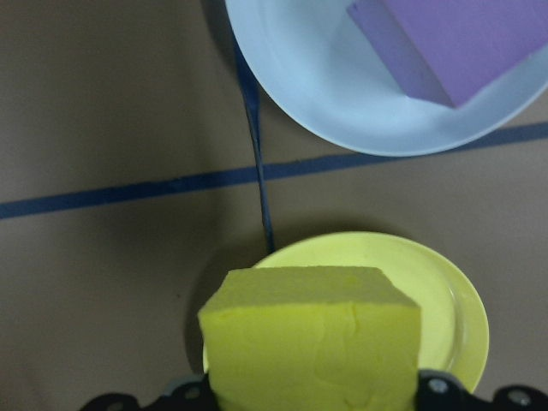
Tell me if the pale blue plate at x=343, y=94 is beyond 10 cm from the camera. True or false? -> true
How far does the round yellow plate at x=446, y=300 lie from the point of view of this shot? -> about 26.7 cm
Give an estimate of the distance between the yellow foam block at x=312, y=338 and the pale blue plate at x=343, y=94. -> about 15.3 cm
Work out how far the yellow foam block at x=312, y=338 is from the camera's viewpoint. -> about 10.8 cm
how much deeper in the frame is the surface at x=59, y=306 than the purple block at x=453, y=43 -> about 11.6 cm
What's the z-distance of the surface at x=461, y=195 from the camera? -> about 24.7 cm
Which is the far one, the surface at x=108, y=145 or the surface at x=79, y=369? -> the surface at x=79, y=369
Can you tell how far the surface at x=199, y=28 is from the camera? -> about 21.2 cm
